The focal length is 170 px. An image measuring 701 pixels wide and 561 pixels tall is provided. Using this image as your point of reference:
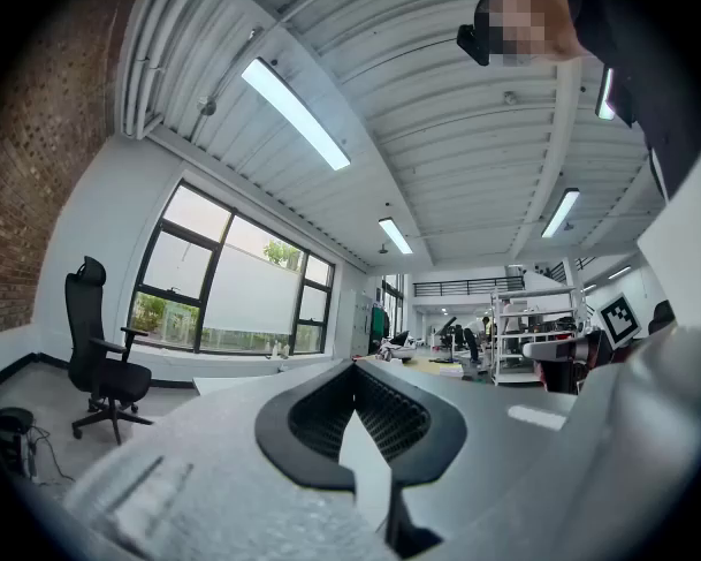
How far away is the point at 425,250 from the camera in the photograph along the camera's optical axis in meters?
3.337

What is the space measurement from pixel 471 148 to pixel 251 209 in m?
2.954

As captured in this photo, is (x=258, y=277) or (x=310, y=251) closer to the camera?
(x=258, y=277)

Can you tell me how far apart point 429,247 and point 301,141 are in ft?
10.351

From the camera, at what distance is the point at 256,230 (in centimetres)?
261.9

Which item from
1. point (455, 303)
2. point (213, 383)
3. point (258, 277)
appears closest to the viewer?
point (213, 383)

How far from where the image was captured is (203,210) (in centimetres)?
188.8

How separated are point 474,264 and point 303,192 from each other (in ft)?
13.042

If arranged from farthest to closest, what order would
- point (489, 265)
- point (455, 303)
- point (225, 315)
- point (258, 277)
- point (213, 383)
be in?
point (455, 303) → point (489, 265) → point (258, 277) → point (225, 315) → point (213, 383)

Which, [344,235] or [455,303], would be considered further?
[455,303]

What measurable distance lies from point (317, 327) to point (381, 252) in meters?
2.137

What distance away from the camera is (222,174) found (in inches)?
69.02

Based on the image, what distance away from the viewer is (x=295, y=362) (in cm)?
279.1

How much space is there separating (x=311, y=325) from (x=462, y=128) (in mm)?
3927

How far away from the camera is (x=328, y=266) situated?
4.187m

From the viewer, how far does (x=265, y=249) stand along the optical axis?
2.780 meters

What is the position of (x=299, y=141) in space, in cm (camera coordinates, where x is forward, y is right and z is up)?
(151.1, -54.5, 149.3)

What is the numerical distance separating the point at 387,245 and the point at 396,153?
2.284 meters

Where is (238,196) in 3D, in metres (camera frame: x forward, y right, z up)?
(2.098, -1.616, 1.207)

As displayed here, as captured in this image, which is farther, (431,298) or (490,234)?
(431,298)

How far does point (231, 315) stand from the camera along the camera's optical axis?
225.3 centimetres

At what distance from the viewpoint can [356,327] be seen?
144.43 inches

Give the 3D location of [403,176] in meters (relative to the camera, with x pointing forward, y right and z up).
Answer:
(1.877, 0.649, 1.265)
